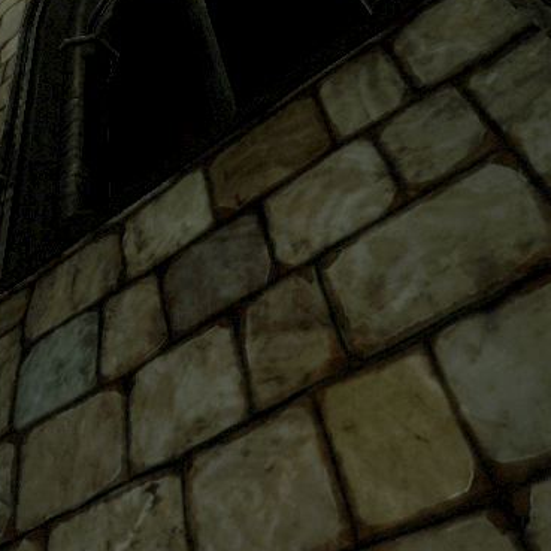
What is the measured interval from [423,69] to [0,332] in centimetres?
209

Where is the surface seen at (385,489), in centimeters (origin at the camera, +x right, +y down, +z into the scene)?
(25, 47, 111)

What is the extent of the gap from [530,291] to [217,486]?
948mm

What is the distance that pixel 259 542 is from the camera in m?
1.24

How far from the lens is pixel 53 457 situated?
1773 mm

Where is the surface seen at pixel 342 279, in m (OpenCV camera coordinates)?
(0.20, 0.01, 1.36)

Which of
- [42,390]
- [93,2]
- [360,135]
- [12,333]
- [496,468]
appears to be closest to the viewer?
[496,468]

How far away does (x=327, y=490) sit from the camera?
119 centimetres

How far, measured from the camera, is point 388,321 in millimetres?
1256

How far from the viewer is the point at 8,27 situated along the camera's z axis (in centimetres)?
421

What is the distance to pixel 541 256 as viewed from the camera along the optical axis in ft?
3.54

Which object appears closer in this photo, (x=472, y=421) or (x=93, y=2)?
(x=472, y=421)

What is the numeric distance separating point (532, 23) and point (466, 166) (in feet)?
1.66

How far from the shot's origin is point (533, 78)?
124 centimetres

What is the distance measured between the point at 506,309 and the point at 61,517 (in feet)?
4.85

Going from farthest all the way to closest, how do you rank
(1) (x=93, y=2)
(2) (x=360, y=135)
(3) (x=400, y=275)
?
(1) (x=93, y=2)
(2) (x=360, y=135)
(3) (x=400, y=275)

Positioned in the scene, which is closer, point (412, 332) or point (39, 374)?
point (412, 332)

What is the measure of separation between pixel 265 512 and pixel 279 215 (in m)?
0.84

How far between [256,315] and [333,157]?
22.5 inches

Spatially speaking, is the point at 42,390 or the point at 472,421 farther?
the point at 42,390

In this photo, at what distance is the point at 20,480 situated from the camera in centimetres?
183

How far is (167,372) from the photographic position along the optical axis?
1.62 metres

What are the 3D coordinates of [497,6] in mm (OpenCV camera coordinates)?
(714, -860, 1386)
